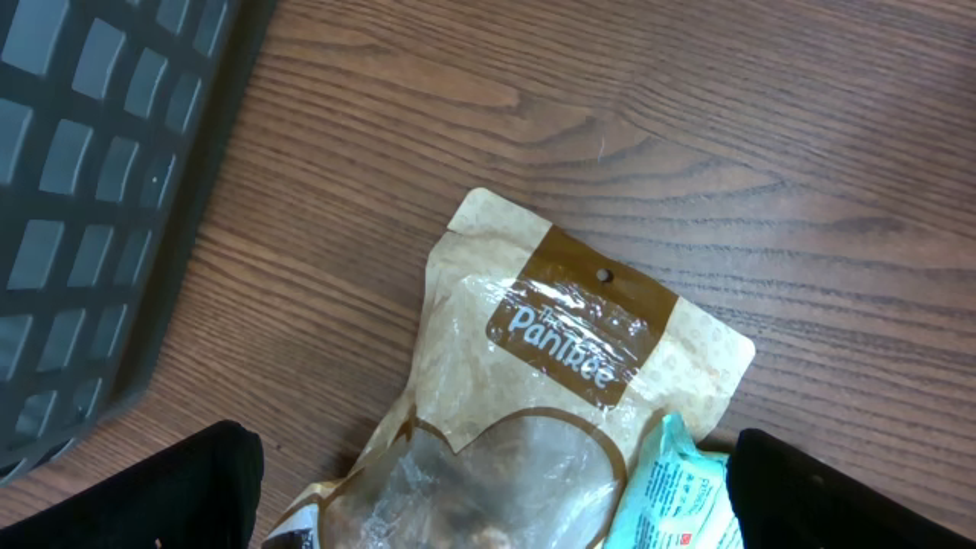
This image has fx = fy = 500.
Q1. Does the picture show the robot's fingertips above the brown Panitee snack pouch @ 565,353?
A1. No.

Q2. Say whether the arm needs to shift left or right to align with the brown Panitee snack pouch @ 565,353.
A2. right

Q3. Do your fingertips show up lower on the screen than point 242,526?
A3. No.

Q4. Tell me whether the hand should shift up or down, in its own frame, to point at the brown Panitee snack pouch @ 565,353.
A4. Shift down.

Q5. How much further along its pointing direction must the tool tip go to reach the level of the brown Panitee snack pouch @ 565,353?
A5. Looks like 0.115 m.

